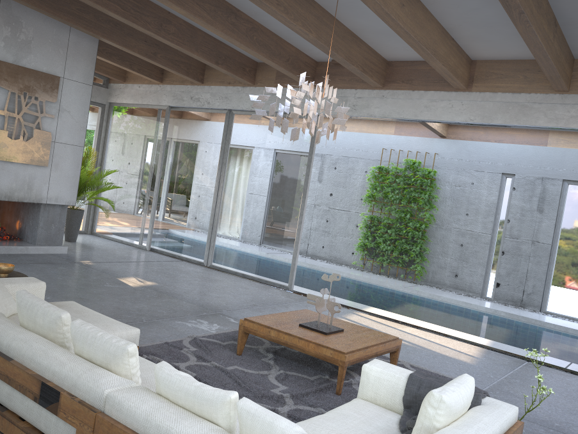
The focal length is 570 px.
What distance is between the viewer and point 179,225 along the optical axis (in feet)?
33.8

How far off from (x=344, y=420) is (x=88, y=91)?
7.28 m

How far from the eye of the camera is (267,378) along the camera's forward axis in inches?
182

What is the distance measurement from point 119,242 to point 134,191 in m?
1.07

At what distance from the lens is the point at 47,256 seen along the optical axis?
847 cm

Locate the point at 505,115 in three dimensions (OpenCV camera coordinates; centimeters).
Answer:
(263, -123, 691)

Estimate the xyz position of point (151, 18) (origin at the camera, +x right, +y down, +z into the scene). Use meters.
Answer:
(-1.81, -2.60, 7.41)

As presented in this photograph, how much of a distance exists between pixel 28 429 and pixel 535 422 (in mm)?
3778

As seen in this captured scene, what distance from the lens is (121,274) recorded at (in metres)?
7.96

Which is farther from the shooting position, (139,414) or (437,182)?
(437,182)

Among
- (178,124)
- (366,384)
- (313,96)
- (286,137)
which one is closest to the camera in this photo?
(366,384)

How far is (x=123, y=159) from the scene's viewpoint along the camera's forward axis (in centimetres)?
1122

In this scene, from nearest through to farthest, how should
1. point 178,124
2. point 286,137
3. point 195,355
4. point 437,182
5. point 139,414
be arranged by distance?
point 139,414
point 195,355
point 286,137
point 178,124
point 437,182

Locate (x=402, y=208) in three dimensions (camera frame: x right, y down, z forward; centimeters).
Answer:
(240, -17, 1200)

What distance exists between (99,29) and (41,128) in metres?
1.66

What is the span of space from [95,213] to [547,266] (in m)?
8.89

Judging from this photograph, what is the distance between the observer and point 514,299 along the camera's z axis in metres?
10.8

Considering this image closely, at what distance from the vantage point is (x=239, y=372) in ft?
15.2

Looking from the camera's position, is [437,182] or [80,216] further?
[437,182]

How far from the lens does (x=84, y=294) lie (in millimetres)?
6507

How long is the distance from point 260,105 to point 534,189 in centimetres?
791

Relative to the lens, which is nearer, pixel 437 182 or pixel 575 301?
pixel 575 301

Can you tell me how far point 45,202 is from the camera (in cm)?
853
